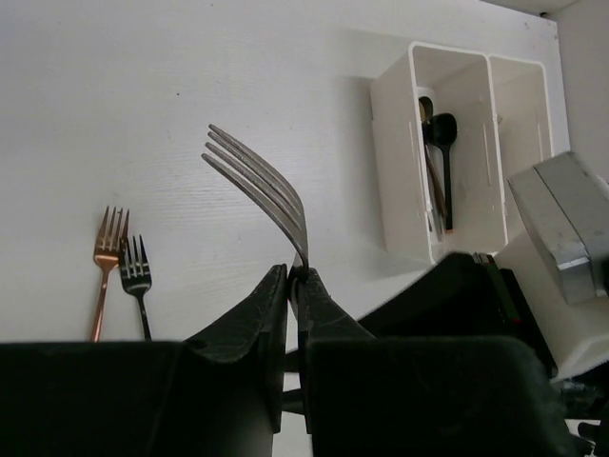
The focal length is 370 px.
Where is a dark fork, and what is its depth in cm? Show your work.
Pixel: (136, 276)
Edge pixels: (125, 291), (150, 287)
Apparent span = √((150 − 125)² + (291 − 287)²) = 25 px
True span ≈ 2.3 cm
Depth = focal length × true span ÷ apparent span = 370 × 2.3 ÷ 25 = 34.0 cm
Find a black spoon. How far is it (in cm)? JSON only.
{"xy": [441, 128], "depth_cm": 53.1}
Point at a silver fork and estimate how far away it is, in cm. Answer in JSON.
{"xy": [250, 171], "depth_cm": 12.1}
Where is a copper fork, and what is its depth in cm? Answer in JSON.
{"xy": [110, 237], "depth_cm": 35.5}
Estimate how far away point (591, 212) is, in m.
0.119
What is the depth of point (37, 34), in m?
0.334
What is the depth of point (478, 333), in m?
0.171
